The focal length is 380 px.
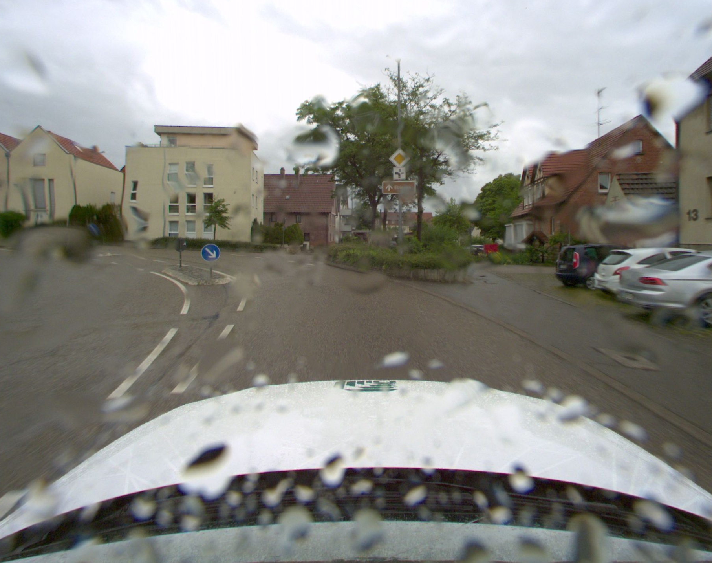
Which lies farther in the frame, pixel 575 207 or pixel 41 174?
pixel 41 174

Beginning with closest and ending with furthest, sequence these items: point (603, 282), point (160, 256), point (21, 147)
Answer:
point (603, 282) < point (160, 256) < point (21, 147)

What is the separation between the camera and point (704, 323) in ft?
24.1

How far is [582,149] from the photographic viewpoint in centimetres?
3245

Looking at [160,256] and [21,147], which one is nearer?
[160,256]

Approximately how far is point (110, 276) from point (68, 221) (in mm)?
27792

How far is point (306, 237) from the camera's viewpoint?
50.9m

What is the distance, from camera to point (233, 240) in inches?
1277

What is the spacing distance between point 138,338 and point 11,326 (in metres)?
2.99

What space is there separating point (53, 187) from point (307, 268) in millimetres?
33141

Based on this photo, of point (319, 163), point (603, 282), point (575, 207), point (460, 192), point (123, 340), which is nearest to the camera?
point (123, 340)

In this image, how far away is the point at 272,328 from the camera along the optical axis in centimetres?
656

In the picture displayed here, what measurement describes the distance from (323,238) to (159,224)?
19.8 m

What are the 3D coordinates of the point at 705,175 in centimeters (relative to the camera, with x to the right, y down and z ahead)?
(1188, -355, 1248)

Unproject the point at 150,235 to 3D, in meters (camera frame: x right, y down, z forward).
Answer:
(-19.96, -4.54, 36.93)

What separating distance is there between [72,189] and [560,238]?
4321cm

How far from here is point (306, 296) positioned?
9.76 meters

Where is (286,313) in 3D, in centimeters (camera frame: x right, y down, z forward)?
(-140, 60, 783)

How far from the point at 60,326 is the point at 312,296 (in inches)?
197

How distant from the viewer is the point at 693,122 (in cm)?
1283

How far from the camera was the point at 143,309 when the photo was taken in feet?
27.4

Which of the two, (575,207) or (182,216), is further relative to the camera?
(182,216)

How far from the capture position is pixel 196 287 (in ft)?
40.6
